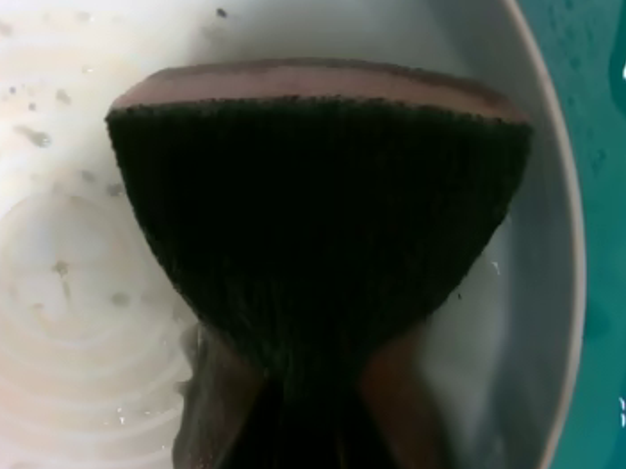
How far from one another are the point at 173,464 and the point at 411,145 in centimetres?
8.8

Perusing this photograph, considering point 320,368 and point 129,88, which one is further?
point 129,88

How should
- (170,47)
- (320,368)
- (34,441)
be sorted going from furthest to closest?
(34,441)
(170,47)
(320,368)

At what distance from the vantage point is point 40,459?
12.6 centimetres

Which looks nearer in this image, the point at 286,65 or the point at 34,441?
the point at 286,65

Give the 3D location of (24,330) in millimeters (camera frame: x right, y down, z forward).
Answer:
(-60, 20, 120)

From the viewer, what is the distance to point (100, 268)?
115 mm

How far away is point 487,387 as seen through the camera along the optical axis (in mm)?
114

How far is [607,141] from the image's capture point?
10.3cm

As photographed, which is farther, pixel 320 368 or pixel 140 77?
pixel 140 77

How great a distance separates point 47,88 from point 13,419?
0.233 feet

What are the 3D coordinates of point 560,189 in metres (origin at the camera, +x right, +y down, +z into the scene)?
(0.043, -0.008, 0.101)

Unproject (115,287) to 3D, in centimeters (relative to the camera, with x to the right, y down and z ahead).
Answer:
(-3.9, 1.1, 11.5)

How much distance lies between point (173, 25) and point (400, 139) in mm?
53

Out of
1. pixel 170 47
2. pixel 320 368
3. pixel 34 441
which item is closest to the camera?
pixel 320 368

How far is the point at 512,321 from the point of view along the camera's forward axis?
109 mm

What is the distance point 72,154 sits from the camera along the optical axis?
0.110 meters

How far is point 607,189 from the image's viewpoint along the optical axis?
0.344ft

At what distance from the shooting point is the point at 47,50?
0.106m

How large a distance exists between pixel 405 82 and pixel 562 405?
67 millimetres

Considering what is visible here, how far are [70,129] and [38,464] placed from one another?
0.241ft

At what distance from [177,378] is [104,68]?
2.46 inches

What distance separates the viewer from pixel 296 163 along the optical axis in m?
0.075
